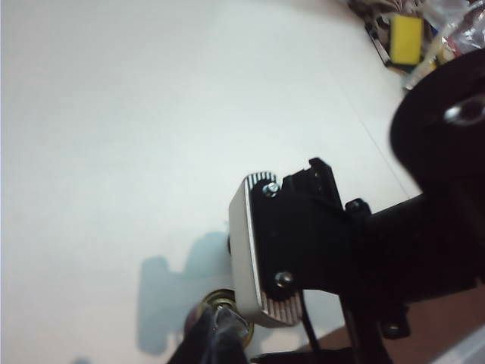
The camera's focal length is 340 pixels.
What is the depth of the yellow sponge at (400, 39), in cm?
85.0
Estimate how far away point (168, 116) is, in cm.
43.1
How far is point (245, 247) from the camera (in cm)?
15.3
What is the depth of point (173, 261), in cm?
34.0
